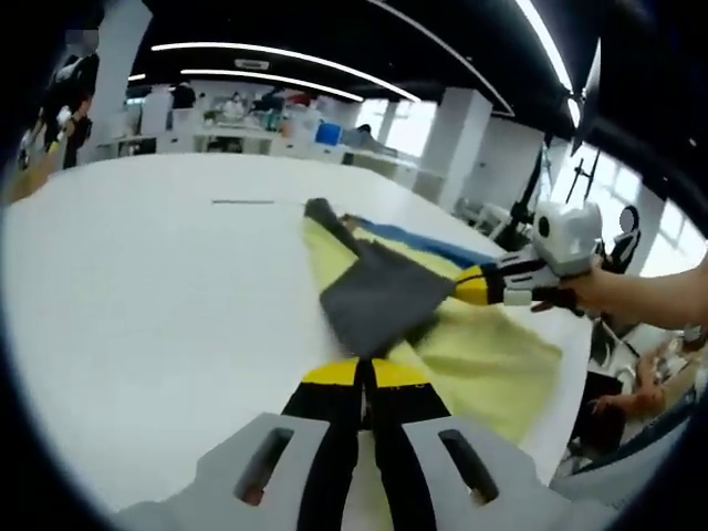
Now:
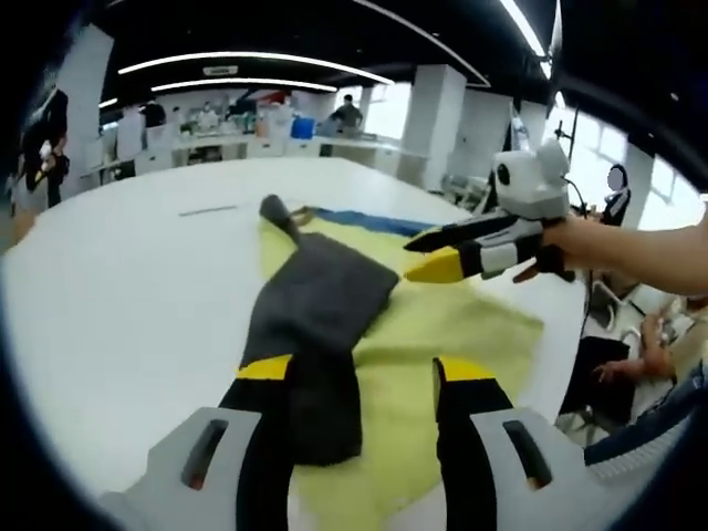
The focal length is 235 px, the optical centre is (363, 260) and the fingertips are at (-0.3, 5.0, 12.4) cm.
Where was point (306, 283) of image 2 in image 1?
[369, 290]
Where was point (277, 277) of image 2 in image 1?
[339, 280]
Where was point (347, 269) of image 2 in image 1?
[407, 282]
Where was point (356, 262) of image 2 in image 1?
[417, 277]
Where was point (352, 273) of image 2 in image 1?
[411, 287]
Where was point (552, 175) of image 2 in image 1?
[586, 237]
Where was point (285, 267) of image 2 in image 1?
[348, 272]
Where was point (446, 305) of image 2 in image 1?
[479, 325]
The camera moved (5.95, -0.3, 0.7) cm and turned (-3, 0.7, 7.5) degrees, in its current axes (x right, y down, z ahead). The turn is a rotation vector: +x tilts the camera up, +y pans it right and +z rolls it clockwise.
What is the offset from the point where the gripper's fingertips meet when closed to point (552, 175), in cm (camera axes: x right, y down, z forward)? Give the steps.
Match in image 1: (586, 237)
Lens distortion: too large to triangulate
Depth by eye ~ 15.2 cm
Right of the camera ~ 17.3 cm
Down from the camera ~ -7.8 cm
Offset = (right, down, depth) - fingertips = (17.3, -7.8, 15.2) - (-0.3, 5.0, 12.4) = (17.6, -12.8, 2.8) cm
If I closed now, would that point be between the fingertips? no
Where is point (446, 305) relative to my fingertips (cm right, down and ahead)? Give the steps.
Match in image 1: (479, 325)
Lens distortion: too large to triangulate
Depth by eye ~ 26.4 cm
Right of the camera ~ 9.8 cm
Down from the camera ~ 5.4 cm
Offset = (right, down, depth) - fingertips = (9.8, 5.4, 26.4) - (-0.3, 5.0, 12.4) = (10.1, 0.4, 14.0) cm
If I closed now, would that point be between the fingertips? no
